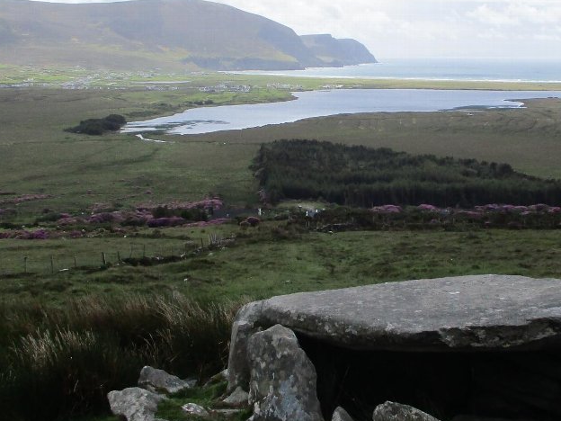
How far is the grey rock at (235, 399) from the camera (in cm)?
684.4
